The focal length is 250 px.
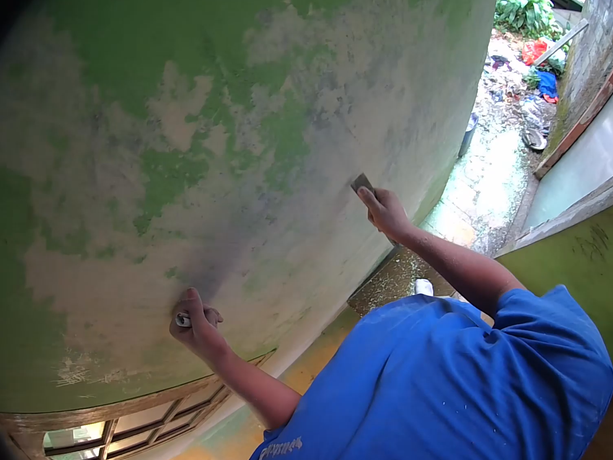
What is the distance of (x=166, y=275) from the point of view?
25.7 cm

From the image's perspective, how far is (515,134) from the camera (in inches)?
59.23

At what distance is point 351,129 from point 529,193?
1988mm

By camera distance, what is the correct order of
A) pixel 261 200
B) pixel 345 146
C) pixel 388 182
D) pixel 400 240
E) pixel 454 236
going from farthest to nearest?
pixel 454 236 → pixel 388 182 → pixel 400 240 → pixel 345 146 → pixel 261 200

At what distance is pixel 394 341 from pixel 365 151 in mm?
310

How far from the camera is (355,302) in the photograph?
4.560 feet

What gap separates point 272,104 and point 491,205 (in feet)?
6.405

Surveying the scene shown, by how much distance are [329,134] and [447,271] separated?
296 millimetres

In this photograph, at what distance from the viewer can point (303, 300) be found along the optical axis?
76.3cm

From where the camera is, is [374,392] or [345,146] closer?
[374,392]

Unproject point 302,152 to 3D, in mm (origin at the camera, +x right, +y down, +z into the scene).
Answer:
(-6, -96, 302)

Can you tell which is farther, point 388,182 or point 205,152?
point 388,182

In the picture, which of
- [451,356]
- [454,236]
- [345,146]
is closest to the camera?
[451,356]

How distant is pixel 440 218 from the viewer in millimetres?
1651

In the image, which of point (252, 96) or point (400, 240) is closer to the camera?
point (252, 96)

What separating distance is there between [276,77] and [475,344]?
0.317m

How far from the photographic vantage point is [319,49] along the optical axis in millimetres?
203

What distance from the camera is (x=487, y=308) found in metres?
0.317

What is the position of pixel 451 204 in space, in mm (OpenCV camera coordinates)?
(1081, -203, 1643)

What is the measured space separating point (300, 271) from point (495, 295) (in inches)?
16.09

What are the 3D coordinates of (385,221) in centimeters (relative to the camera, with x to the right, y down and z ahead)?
(14.4, -1.6, 44.1)

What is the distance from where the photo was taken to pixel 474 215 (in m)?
1.557

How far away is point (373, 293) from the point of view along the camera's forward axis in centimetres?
136.8
